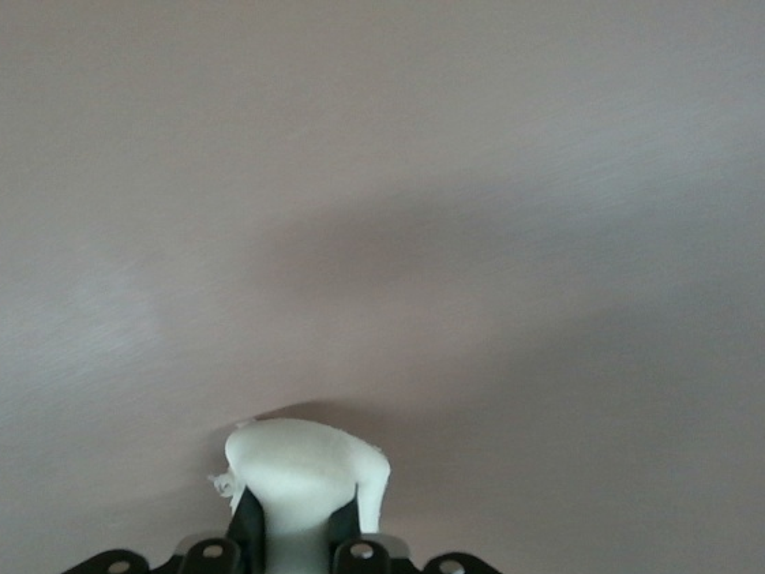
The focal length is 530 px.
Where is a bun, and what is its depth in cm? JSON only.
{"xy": [307, 488], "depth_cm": 14.0}
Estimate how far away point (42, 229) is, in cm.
17.3
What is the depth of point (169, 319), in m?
0.176
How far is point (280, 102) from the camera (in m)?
0.171
